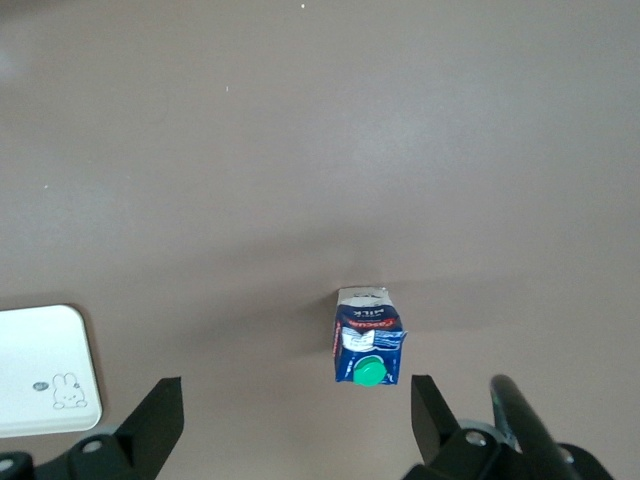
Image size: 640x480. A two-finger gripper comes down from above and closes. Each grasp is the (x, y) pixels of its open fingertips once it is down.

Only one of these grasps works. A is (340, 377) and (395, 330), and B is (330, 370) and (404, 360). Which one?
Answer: B

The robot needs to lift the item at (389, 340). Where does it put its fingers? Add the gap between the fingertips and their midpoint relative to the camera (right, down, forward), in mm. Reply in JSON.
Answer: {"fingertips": [[329, 345], [407, 348]], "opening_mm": 83, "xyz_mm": [49, 113, 414]}

